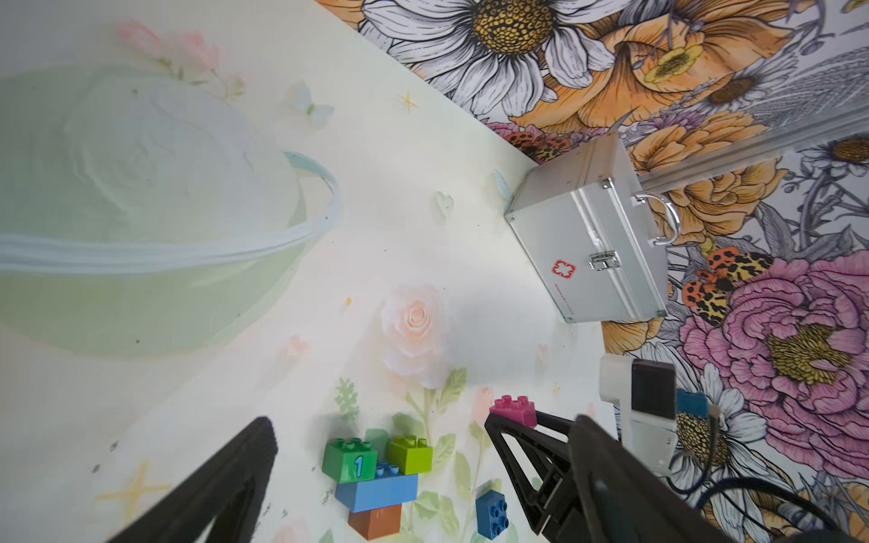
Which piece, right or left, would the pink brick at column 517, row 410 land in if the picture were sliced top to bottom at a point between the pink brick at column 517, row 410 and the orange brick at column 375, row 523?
right
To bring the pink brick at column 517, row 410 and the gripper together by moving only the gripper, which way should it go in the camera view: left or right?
right
